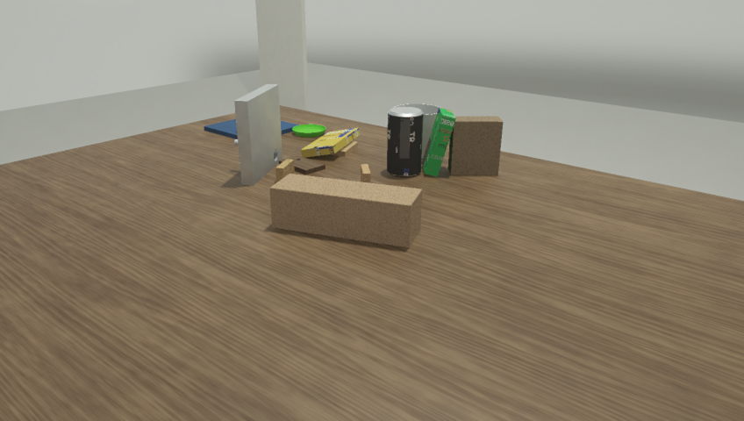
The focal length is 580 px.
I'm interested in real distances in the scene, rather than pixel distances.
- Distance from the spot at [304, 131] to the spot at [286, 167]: 13.5 inches
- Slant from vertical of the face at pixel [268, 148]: 0 degrees
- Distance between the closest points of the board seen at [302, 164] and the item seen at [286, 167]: 0.5 inches
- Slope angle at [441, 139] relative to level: 90 degrees
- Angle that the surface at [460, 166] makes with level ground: 90 degrees
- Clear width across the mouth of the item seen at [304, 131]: 3.0 inches
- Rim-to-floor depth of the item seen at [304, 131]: 0.4 inches
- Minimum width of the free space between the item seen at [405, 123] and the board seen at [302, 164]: 4.8 inches
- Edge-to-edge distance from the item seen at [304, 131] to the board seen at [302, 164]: 6.5 inches
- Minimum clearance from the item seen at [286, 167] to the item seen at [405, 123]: 7.0 inches
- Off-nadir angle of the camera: 67 degrees
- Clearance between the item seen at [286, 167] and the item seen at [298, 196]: 5.3 inches
